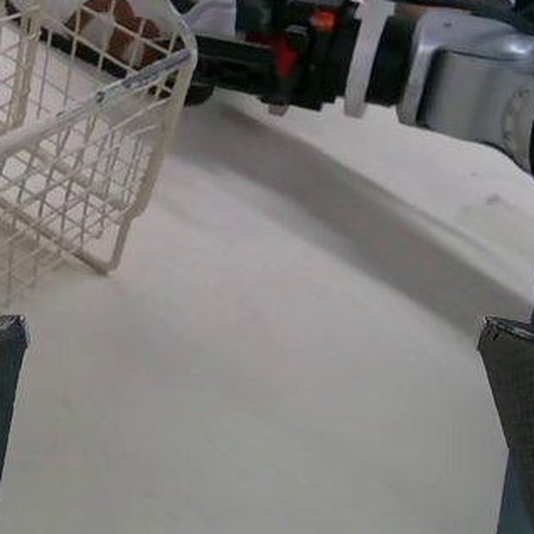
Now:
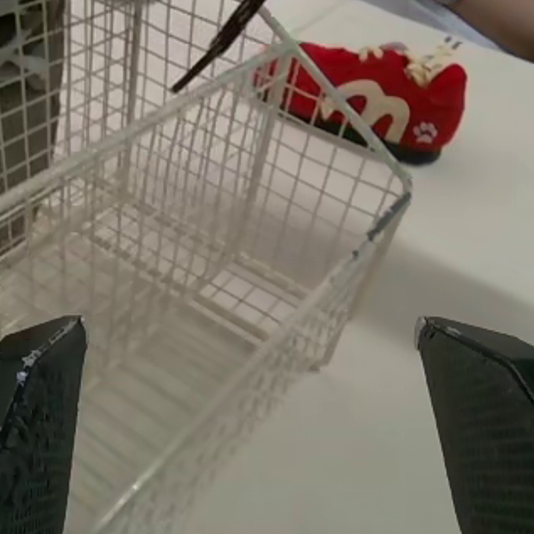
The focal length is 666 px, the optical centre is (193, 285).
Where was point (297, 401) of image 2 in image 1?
[70, 302]
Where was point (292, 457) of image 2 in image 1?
[50, 359]
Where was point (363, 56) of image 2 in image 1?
out of view
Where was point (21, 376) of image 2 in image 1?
on the gripper
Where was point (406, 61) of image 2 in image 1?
out of view
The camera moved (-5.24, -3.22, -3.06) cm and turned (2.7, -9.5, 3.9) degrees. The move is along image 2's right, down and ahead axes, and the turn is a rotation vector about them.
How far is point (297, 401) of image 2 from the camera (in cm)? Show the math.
In image 1: (70, 302)
Lens distortion: small
Without the rotation = (70, 302) rotated by (-2.7, 9.5, -3.9) degrees = (184, 337)
Disparity in x = 184 - 297 = -113 px
Pixels from centre = 184 - 193 = -9 px
Depth = (focal length * move right - pixels from centre * move ahead) / disparity = (666 * (-5.24) - (-9) * (-3.06)) / (-113) = (-3489.84 - 27.54) / (-113) = -3517.38 / (-113) = 31.1 cm
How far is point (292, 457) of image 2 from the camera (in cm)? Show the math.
In image 1: (50, 359)
Lens distortion: small
Without the rotation = (50, 359) rotated by (-2.7, 9.5, -3.9) degrees = (168, 395)
Disparity in x = 168 - 292 = -124 px
Pixels from centre = 168 - 193 = -25 px
Depth = (focal length * move right - pixels from centre * move ahead) / disparity = (666 * (-5.24) - (-25) * (-3.06)) / (-124) = (-3489.84 - 76.5) / (-124) = -3566.34 / (-124) = 28.8 cm
